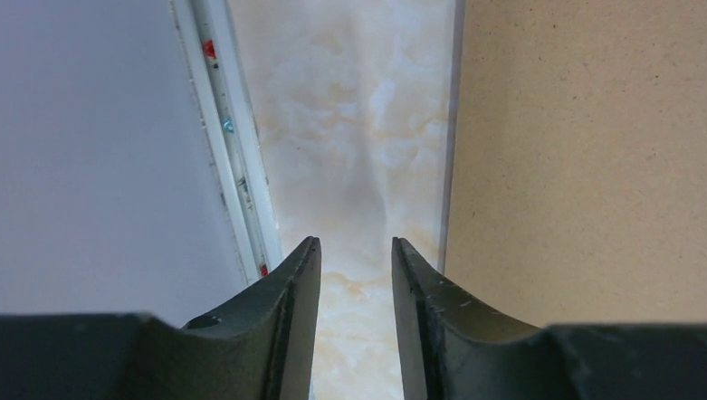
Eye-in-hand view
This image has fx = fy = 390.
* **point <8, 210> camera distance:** 13.3 cm
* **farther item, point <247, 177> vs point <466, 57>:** Point <247, 177>
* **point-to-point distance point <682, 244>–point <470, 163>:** 7.9 cm
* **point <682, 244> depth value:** 13.6 cm
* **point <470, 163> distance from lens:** 14.4 cm
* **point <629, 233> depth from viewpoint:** 13.9 cm
